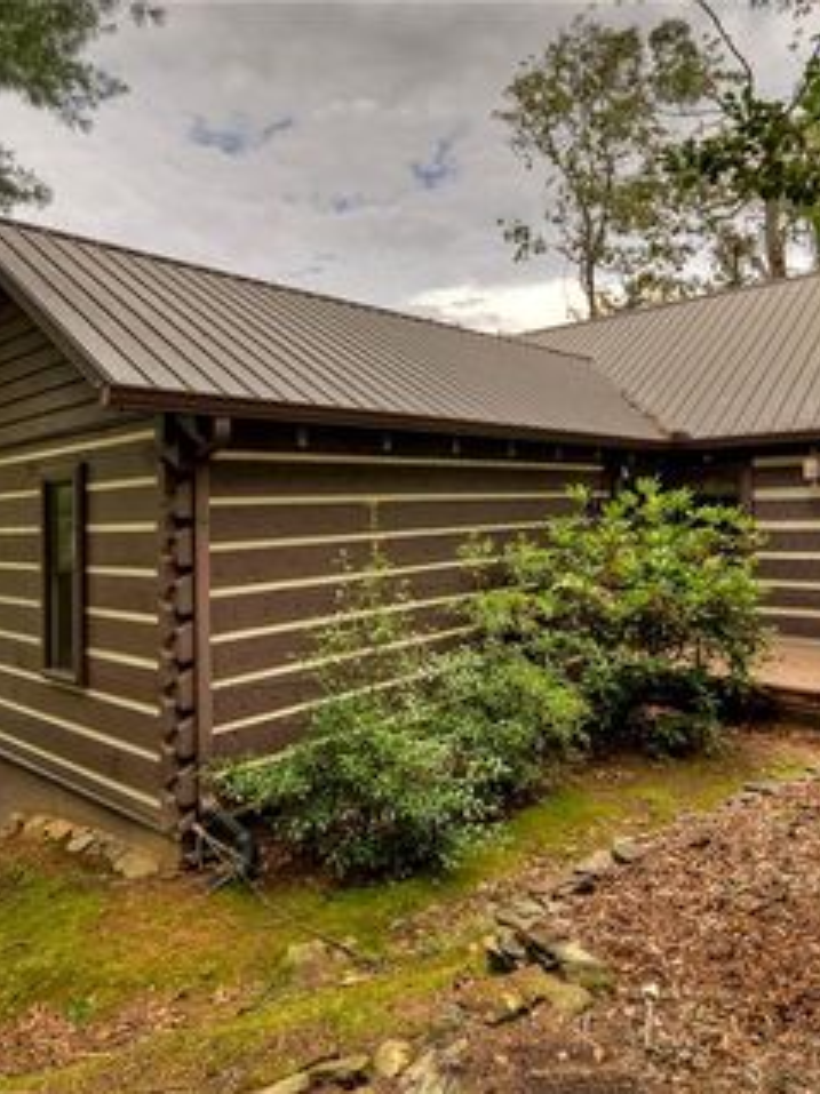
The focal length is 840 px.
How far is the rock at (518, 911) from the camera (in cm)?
345.1
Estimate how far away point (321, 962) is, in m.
4.102
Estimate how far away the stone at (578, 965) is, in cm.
289.5
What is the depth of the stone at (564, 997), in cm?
269.1
